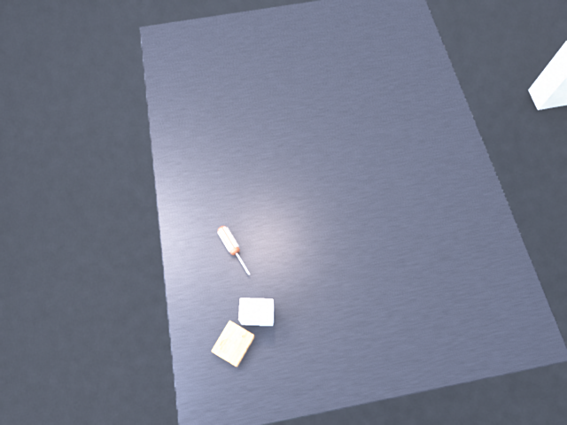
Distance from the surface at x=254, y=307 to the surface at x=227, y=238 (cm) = 16.5
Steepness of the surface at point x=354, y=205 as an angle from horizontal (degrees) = 0
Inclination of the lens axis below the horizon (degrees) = 68
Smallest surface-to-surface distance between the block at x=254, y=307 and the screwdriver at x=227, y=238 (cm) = 5.7
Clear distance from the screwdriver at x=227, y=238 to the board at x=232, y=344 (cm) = 9.8
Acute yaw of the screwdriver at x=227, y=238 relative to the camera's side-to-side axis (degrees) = 58
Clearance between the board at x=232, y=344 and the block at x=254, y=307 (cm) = 0.7
